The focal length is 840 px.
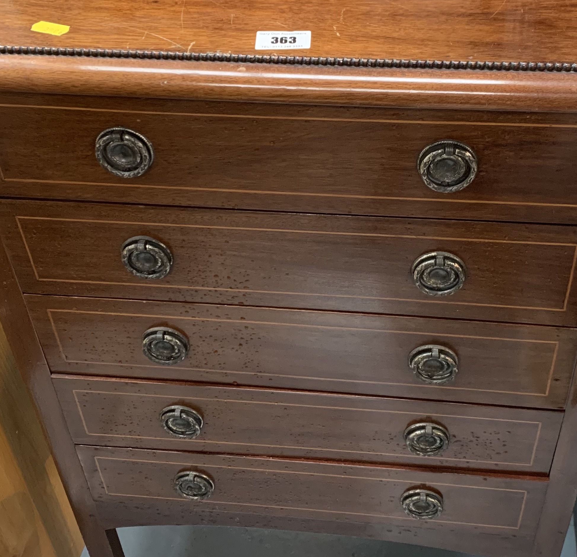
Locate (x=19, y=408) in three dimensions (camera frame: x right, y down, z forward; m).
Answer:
(-0.40, 0.19, 1.25)

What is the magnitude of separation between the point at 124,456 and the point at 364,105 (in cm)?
60

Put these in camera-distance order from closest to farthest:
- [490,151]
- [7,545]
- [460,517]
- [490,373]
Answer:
[490,151]
[490,373]
[460,517]
[7,545]

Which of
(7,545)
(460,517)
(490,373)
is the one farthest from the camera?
(7,545)

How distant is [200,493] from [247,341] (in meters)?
0.29

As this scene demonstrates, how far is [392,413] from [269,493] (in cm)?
23

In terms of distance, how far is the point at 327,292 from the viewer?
32.7 inches

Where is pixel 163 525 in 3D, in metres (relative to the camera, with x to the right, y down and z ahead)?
(-0.19, 0.37, 1.28)

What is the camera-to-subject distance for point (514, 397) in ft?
2.91

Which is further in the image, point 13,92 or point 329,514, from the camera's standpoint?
point 329,514

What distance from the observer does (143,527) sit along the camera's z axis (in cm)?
151

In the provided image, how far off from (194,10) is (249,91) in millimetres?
130

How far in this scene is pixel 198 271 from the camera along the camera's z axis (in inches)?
33.0

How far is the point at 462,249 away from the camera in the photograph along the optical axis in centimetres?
77

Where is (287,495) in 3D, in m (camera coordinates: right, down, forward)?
(0.00, 0.28, 1.07)

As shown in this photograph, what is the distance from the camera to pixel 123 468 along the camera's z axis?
3.53ft

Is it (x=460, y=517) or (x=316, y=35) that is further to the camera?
(x=460, y=517)

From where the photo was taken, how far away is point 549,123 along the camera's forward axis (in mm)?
671

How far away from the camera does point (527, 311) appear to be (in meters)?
0.81

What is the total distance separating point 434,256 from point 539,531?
46 cm

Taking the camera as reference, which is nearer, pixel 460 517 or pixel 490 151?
pixel 490 151

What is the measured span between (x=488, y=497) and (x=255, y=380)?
0.32m

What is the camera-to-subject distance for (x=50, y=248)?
843 millimetres
